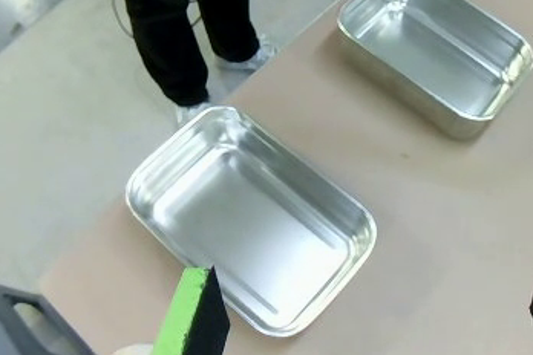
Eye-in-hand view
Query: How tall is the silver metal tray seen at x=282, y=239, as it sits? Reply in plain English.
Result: In this pose, the height of the silver metal tray seen at x=282, y=239 is 4.9 cm.
